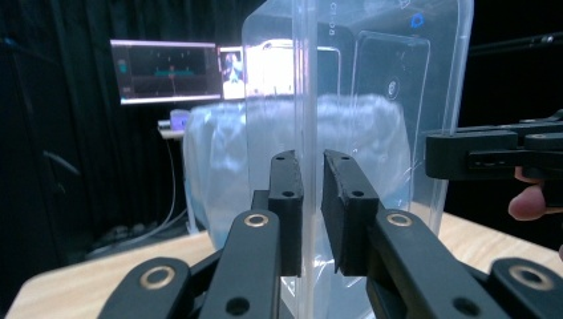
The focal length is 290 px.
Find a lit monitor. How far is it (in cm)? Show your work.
Position in the image: (169, 71)
Endpoints: (116, 72), (221, 66)
Size in the image = sqrt((221 - 116)^2 + (72 - 66)^2) = 105 px
True size: about 61.4 cm
Distance = focal length * true size / size in the image = 290 * 61.4 / 105 = 169.6 cm
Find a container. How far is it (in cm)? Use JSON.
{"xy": [371, 100], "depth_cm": 18.5}
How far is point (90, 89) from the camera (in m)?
1.81
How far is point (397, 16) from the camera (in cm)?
17.1
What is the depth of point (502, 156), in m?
0.14
